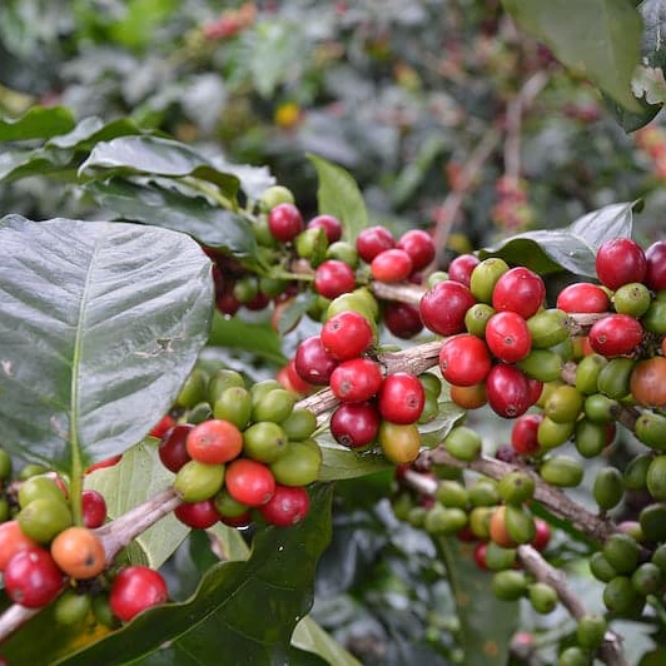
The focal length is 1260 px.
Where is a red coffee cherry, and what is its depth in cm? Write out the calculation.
Location: (33, 578)
Edges: (6, 565), (58, 594)
Apparent size = sqrt((58 - 6)^2 + (594 - 565)^2) = 60 px
Actual size ≈ 1.3 cm
Distance = focal length * actual size / apparent size = 1260 * 1.3 / 60 = 27.3 cm
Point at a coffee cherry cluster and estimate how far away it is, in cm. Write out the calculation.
Location: (240, 452)
Edges: (193, 372), (284, 526)
Apparent size = sqrt((284 - 193)^2 + (526 - 372)^2) = 179 px
Actual size ≈ 4.5 cm
Distance = focal length * actual size / apparent size = 1260 * 4.5 / 179 = 31.7 cm
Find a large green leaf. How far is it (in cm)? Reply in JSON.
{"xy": [75, 333], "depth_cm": 32.8}
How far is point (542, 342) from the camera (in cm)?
33.7
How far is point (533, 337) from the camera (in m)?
0.338
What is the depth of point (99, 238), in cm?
35.7
